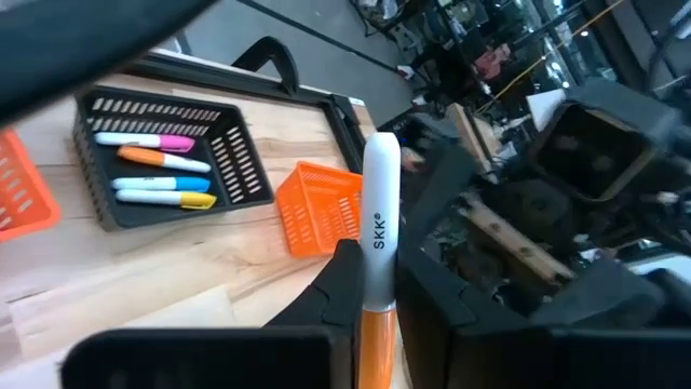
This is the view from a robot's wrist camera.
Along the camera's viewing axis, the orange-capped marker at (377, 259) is 0.097 m out.
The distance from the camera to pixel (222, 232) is 0.358 m.
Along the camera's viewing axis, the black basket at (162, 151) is 0.337 m out.
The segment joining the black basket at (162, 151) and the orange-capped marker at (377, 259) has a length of 0.311 m.
